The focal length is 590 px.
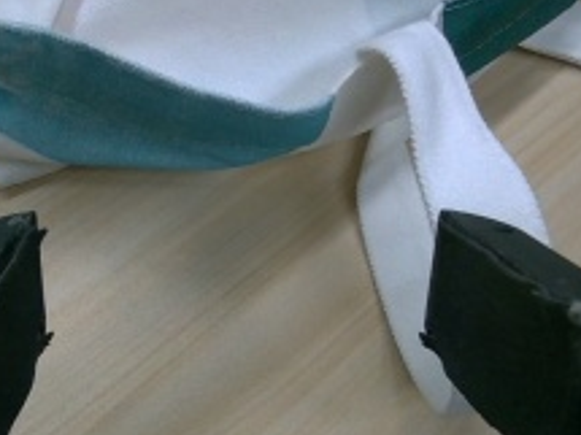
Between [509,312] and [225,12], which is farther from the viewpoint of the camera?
[225,12]

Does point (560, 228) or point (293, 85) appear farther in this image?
point (560, 228)

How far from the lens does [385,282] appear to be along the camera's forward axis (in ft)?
0.604

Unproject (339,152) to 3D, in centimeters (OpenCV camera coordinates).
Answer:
(1.6, -2.2, 20.4)

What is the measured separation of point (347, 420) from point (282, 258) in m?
0.050

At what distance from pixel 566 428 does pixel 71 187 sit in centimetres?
14.7

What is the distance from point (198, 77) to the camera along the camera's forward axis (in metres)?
0.172

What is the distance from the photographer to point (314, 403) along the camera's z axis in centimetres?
16.8

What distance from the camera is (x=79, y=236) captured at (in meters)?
0.171

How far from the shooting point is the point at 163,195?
0.183 m

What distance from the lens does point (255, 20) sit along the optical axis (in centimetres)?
17.3

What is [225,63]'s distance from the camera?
17.3 centimetres

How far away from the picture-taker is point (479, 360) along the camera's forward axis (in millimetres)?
92

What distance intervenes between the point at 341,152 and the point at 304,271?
0.151 ft

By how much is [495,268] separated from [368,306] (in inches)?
3.91

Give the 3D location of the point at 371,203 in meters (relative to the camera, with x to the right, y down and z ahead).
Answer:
(0.025, -0.004, 0.192)

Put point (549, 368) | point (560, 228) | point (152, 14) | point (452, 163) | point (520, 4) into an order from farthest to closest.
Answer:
point (560, 228)
point (520, 4)
point (152, 14)
point (452, 163)
point (549, 368)

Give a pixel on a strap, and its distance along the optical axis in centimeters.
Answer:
[441,166], 13.3 centimeters
